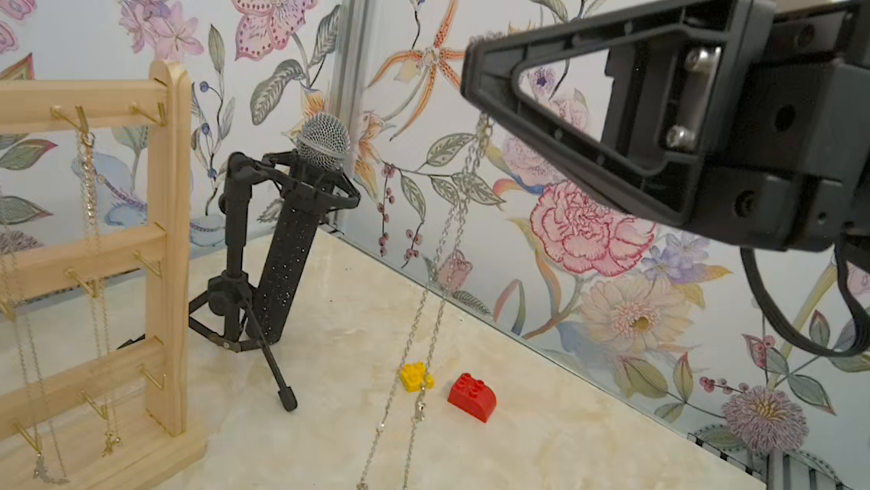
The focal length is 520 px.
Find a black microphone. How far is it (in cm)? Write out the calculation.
Pixel: (316, 169)
Edge pixels: (283, 330), (340, 122)
Apparent size = √((340 − 283)² + (330 − 122)²) = 216 px
Physical size ≈ 21.6 cm
Distance = focal length × physical size ÷ apparent size = 520 × 21.6 ÷ 216 = 52.0 cm
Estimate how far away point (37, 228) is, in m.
0.525
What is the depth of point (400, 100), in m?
0.777
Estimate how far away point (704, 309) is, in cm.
63.8
